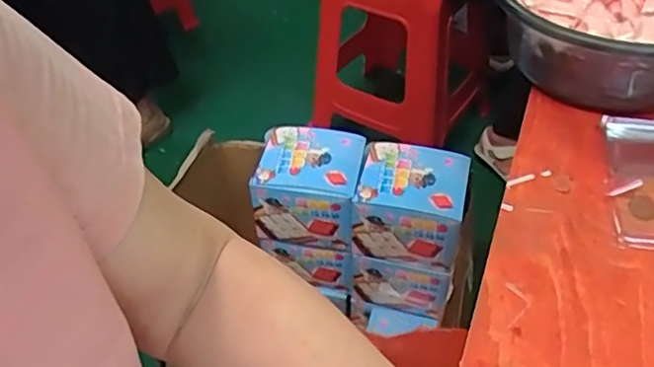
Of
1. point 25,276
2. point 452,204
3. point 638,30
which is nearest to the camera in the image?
point 25,276

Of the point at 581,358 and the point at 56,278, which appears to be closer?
the point at 56,278

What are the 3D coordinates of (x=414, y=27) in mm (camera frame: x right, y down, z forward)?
(185, -332, 1306)

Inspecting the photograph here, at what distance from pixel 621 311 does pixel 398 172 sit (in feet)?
1.699

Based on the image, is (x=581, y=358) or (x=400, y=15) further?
(x=400, y=15)

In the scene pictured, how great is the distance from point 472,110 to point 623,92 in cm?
100.4

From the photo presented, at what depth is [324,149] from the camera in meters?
0.995

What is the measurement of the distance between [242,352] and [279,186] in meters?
0.644

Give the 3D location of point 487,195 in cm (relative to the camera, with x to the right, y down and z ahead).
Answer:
(39.7, 3.1, 152.6)

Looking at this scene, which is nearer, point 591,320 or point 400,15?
point 591,320

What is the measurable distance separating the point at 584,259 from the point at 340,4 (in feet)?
3.132

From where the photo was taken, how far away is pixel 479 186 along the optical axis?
1.526 meters

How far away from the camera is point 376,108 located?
144.0 centimetres

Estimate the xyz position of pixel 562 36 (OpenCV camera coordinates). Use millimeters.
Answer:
(218, -136, 570)

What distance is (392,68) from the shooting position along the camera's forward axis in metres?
1.765

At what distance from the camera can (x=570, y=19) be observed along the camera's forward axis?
61.8cm

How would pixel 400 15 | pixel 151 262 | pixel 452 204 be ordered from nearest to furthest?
1. pixel 151 262
2. pixel 452 204
3. pixel 400 15

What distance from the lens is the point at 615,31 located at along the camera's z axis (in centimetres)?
60.1

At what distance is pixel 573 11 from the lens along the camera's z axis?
63.0 centimetres

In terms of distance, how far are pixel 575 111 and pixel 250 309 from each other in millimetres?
446

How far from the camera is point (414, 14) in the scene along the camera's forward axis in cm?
127.1

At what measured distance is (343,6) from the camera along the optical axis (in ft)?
4.354

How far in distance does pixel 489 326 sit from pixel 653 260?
15.4 centimetres
